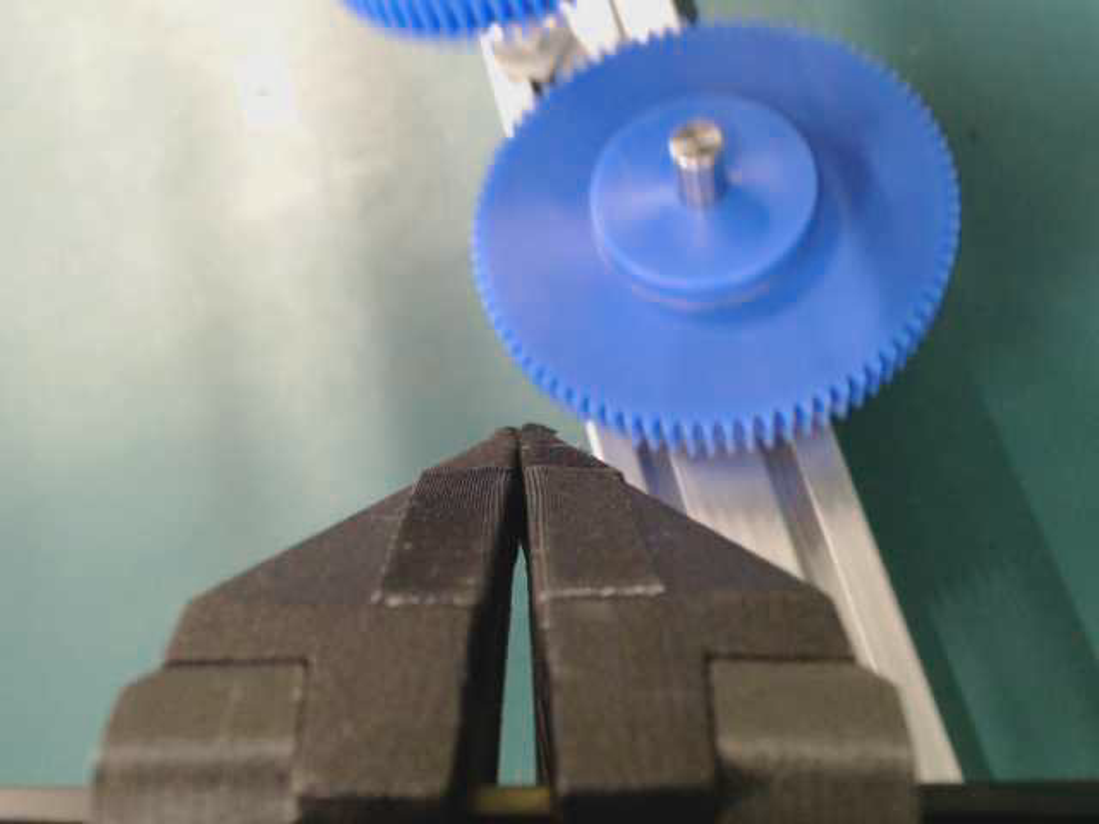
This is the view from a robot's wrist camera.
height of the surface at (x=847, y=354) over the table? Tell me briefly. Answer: Relative to the table, the height of the surface at (x=847, y=354) is 2.0 inches.
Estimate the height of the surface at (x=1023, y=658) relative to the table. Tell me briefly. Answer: The surface at (x=1023, y=658) is 0.0 inches above the table.
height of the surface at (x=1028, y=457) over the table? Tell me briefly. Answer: Measured up from the table, the surface at (x=1028, y=457) is at 0.0 inches.
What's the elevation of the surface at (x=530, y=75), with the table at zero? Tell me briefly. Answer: The surface at (x=530, y=75) is 1.2 inches above the table.
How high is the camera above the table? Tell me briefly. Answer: The lens's height over the table is 11.3 inches.
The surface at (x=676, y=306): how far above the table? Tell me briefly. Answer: The surface at (x=676, y=306) is 2.0 inches above the table.
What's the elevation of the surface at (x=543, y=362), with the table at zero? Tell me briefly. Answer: The surface at (x=543, y=362) is 2.1 inches above the table.
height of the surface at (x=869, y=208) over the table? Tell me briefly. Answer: Measured up from the table, the surface at (x=869, y=208) is at 2.0 inches.
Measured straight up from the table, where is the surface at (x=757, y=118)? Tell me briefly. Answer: Measured up from the table, the surface at (x=757, y=118) is at 2.4 inches.
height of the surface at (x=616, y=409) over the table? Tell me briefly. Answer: Measured up from the table, the surface at (x=616, y=409) is at 2.0 inches.
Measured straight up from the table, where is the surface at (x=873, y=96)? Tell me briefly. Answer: Relative to the table, the height of the surface at (x=873, y=96) is 2.0 inches.
